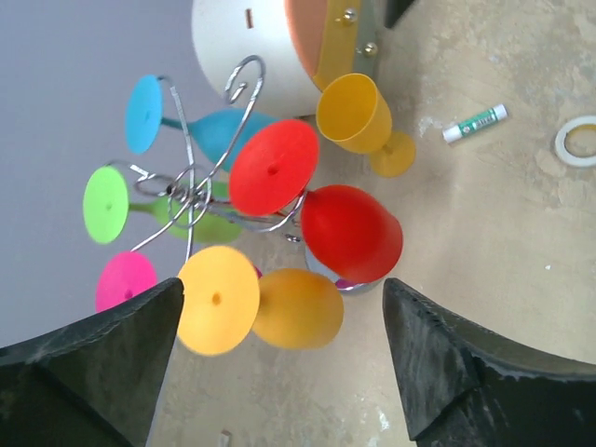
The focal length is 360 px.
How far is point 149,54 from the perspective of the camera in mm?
643

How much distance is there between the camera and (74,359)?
0.08 m

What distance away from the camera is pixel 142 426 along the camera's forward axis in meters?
0.11

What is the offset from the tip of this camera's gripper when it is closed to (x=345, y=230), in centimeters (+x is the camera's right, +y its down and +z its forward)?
(4.3, -2.2, 14.7)

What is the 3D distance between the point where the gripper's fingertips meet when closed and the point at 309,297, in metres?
0.19

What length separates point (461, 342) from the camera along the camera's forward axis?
8.3 cm

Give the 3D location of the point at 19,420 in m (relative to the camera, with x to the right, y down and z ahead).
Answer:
(-0.049, 0.033, 0.062)

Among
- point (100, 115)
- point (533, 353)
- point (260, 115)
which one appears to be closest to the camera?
point (533, 353)

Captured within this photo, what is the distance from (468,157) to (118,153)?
564 mm

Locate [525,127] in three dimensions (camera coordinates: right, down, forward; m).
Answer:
(0.294, -0.131, 0.473)

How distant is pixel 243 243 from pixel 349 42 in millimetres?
394

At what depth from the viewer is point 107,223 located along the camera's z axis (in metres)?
0.35

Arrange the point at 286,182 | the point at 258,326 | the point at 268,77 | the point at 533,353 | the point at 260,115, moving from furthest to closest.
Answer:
the point at 268,77, the point at 260,115, the point at 258,326, the point at 286,182, the point at 533,353

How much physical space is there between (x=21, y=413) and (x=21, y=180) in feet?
1.92

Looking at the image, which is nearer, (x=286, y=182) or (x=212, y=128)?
(x=286, y=182)

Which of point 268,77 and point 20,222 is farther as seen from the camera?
point 20,222

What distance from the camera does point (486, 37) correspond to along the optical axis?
521mm

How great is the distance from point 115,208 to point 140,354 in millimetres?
277

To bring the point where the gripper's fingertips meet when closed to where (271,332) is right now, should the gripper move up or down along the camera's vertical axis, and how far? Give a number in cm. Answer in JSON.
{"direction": "down", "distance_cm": 6.8}

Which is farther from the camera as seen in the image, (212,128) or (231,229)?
(231,229)

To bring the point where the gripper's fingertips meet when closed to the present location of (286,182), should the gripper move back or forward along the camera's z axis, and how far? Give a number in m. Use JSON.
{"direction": "forward", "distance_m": 0.088}

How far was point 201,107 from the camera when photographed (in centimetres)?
74.6

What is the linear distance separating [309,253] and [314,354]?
16.1 centimetres

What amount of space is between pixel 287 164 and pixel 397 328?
14.6 cm

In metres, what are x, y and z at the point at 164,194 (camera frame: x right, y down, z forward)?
(-0.115, -0.027, 0.301)

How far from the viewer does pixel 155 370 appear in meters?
0.12

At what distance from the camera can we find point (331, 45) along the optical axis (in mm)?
473
